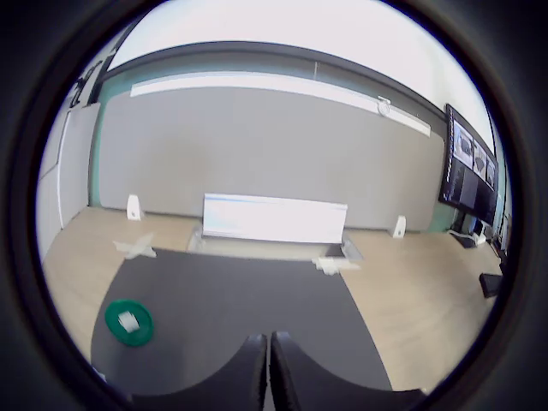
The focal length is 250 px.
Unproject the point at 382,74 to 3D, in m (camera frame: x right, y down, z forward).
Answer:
(0.287, -0.376, 0.465)

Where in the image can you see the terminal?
(128,322)

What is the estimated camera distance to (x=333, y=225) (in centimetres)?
53.1

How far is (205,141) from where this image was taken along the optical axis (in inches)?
18.27

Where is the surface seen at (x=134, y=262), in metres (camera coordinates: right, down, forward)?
(-0.252, 0.089, 0.342)

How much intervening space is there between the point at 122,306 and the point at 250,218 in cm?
34.2

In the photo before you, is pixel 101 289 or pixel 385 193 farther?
pixel 385 193

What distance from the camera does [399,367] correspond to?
188mm

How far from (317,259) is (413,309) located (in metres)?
0.23

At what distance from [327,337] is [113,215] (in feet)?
1.85

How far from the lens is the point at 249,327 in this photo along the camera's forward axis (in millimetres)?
271

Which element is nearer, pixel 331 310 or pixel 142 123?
pixel 331 310

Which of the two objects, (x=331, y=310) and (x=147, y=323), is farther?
(x=331, y=310)

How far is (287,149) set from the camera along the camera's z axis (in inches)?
19.18

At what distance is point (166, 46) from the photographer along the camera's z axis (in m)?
0.37

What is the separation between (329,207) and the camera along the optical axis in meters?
0.52

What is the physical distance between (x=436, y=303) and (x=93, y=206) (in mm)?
919

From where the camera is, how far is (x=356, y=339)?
0.846 feet
